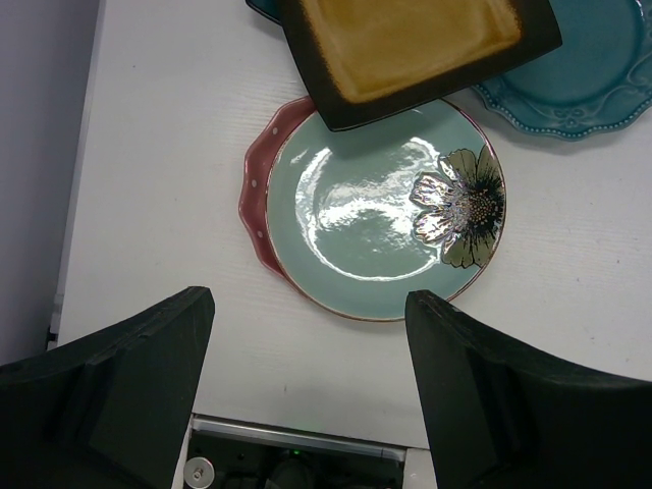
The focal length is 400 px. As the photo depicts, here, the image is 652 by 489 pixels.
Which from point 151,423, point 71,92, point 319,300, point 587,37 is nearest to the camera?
point 151,423

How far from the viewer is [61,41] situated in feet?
1.23

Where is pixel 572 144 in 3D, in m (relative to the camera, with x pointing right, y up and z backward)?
(0.224, 0.097, -0.355)

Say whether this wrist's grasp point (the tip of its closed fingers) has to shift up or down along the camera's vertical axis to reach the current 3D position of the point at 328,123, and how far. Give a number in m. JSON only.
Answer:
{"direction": "up", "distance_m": 0.116}

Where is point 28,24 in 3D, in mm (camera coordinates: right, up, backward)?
(-259, 199, -346)

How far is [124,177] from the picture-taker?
1.251 feet

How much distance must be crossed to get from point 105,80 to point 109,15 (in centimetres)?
6.4

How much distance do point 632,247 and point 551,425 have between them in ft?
1.26

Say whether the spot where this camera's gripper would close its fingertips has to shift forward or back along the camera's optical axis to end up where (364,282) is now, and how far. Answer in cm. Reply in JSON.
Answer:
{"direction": "forward", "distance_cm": 18.3}

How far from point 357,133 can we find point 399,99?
5.0 centimetres

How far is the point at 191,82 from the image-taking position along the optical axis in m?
0.38

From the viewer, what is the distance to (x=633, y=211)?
35.1 cm

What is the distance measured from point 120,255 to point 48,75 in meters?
0.18

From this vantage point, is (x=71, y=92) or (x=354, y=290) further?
(x=71, y=92)

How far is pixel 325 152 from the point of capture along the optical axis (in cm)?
34.4

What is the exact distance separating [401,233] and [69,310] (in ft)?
1.06

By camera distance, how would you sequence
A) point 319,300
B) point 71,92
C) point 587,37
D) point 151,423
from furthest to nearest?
point 71,92, point 587,37, point 319,300, point 151,423

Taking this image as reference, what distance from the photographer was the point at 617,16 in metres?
0.35

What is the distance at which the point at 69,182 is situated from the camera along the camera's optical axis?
1.283ft

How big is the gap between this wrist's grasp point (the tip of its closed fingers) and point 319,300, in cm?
17.7

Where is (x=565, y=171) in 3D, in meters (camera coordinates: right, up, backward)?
(0.219, 0.072, -0.355)

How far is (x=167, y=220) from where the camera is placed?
1.240 ft

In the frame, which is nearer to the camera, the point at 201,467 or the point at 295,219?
the point at 295,219

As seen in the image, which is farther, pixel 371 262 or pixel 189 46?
pixel 189 46

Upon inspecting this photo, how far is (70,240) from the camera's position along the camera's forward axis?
387 mm

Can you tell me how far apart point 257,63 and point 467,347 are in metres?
0.36

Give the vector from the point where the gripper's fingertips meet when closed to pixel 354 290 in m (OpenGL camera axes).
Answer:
(0.031, -0.016, -0.180)
